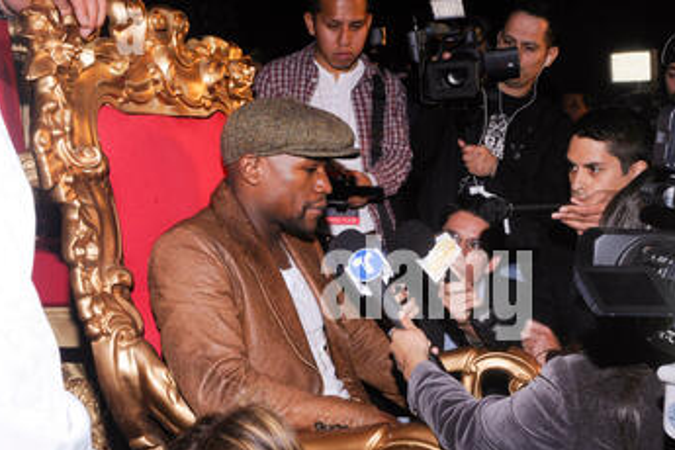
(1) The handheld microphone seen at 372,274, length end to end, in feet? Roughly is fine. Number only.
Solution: 1
